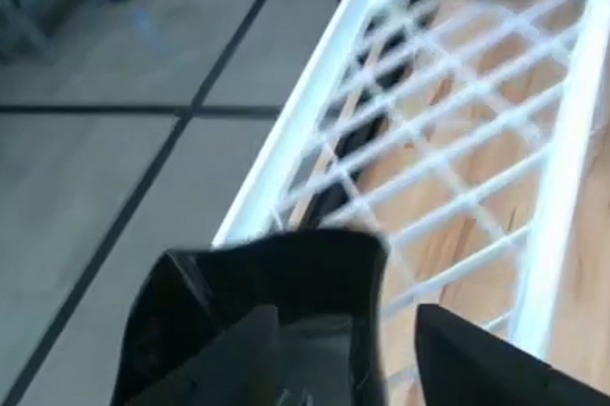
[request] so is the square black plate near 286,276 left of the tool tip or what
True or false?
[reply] true
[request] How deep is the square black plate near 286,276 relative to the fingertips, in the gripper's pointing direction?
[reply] 2in
